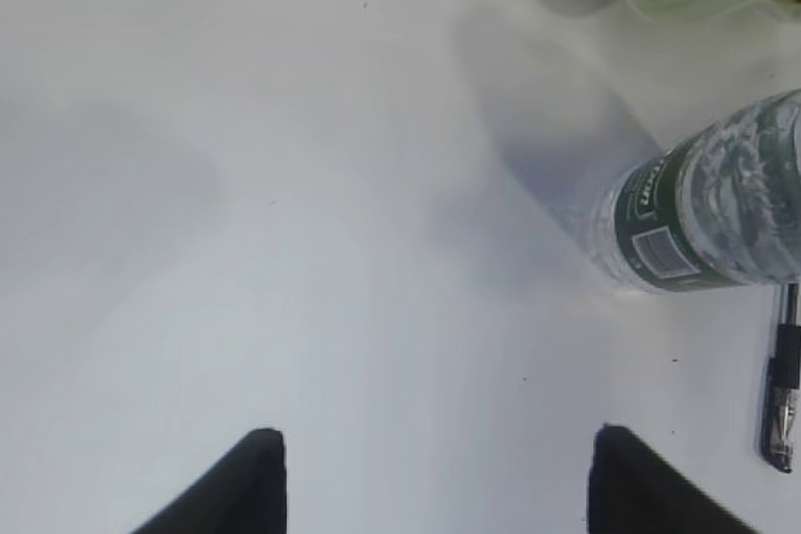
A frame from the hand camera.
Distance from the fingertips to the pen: 26.5 centimetres.
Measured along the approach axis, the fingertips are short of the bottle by 10.2 centimetres.
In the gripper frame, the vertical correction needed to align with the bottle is 2.6 centimetres up.
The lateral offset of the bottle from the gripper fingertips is 9.7 centimetres right.
